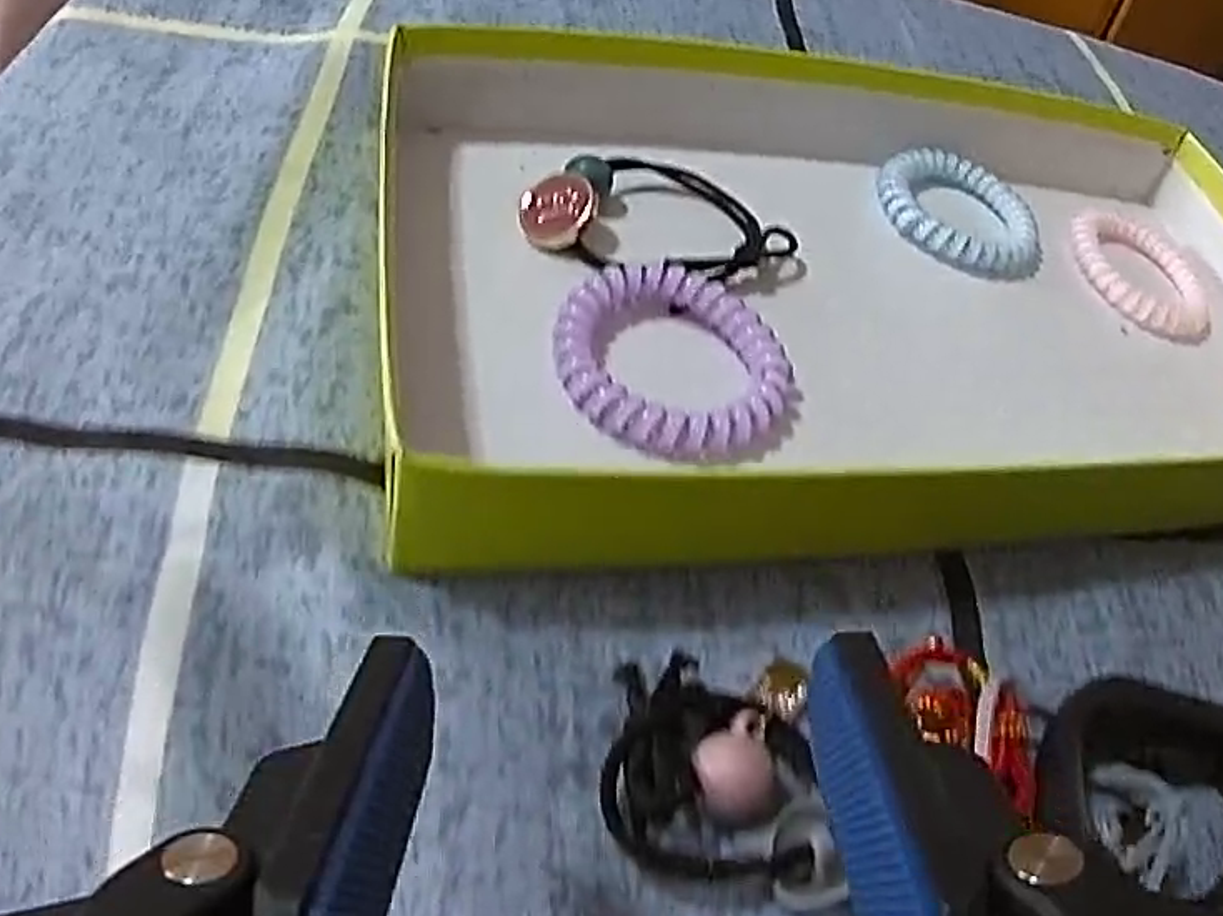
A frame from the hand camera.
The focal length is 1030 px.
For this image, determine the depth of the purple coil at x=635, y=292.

Roughly 0.238m from the viewpoint.

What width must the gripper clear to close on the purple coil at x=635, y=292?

0.056m wide.

